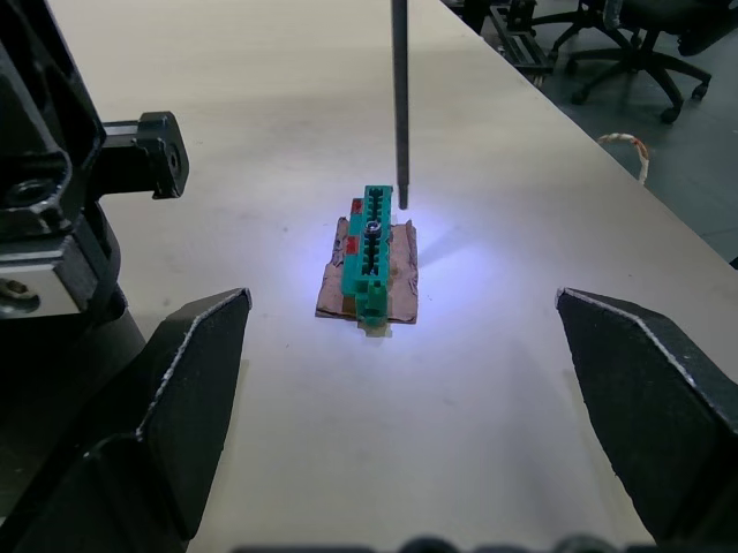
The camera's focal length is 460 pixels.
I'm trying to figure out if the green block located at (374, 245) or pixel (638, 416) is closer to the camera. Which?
The nearer one is pixel (638, 416).

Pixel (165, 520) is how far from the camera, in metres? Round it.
Approximately 0.06m.

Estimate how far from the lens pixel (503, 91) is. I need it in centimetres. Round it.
Roughly 23cm.

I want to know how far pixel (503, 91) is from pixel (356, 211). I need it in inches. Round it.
I get 5in.

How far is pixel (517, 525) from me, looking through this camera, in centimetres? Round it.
Close to 9cm.

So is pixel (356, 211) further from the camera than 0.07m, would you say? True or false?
True.

